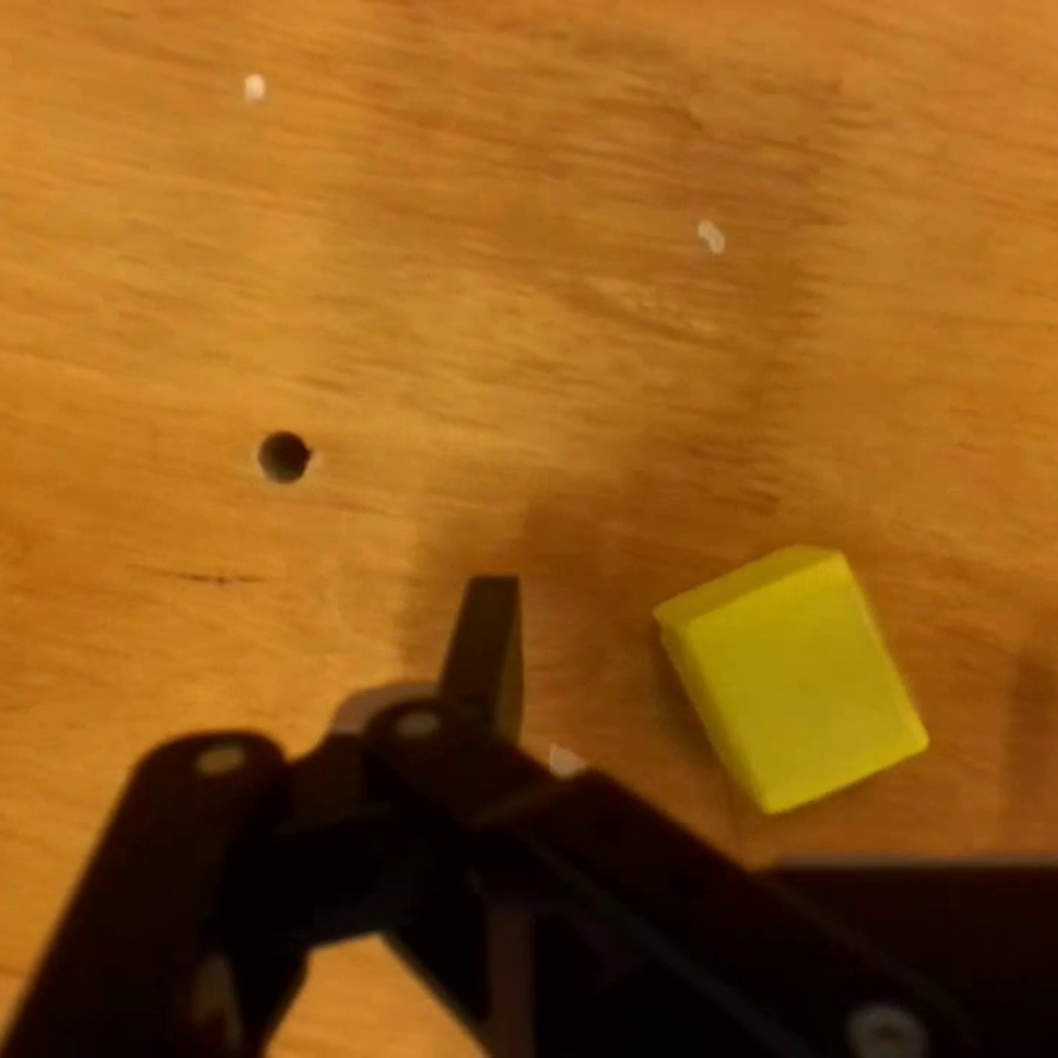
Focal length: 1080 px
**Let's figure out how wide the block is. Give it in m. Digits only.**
0.031

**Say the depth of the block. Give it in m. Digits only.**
0.167

